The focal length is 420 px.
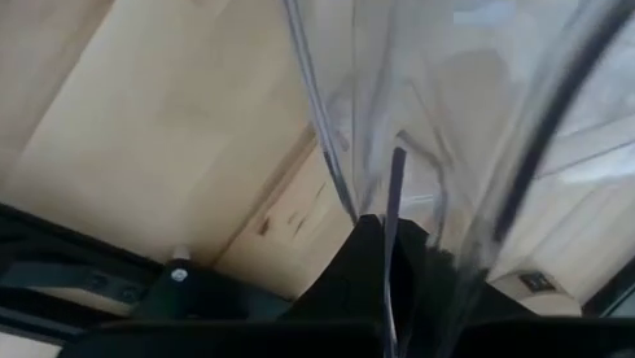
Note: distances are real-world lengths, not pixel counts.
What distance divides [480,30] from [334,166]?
14.4cm

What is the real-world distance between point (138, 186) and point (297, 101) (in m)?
0.115

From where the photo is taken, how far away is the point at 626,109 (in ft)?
1.154

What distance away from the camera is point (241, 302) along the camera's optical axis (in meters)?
0.313

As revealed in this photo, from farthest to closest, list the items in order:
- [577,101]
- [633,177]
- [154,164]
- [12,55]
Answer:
[633,177] > [577,101] > [154,164] > [12,55]

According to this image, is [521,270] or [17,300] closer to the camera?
[17,300]

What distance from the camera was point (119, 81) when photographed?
24.6cm

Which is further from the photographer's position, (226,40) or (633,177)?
(633,177)

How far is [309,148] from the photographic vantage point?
292 mm

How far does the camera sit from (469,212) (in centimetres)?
36.3

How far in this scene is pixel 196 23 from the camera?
9.42 inches

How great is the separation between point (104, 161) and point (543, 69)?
32.4cm

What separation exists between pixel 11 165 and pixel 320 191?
0.190 metres

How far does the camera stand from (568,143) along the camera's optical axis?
35.5 cm

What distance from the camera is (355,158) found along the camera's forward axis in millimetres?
305

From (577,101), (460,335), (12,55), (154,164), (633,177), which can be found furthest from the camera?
(633,177)

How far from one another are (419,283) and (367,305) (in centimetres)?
1.2

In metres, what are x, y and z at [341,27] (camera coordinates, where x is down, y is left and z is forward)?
(-0.094, -0.015, 0.256)

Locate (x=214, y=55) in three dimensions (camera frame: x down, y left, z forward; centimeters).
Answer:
(-7.3, 6.0, 24.9)

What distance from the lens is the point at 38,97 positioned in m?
0.243

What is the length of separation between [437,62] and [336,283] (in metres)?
0.259

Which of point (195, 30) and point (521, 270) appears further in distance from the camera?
point (521, 270)

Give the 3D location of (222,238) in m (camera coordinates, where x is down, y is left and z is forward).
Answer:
(0.042, 0.067, 0.308)
